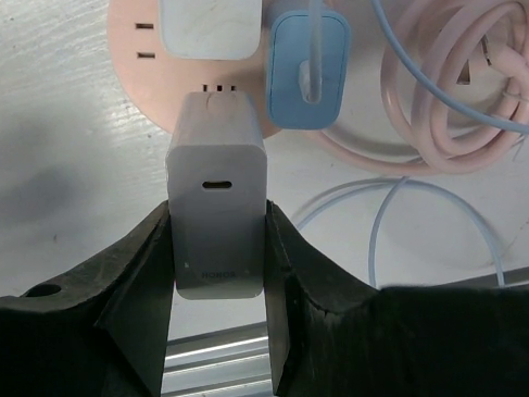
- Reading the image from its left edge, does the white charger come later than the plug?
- no
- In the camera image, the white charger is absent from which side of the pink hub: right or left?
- left
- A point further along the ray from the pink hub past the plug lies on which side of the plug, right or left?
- right
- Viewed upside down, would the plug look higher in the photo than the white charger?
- no
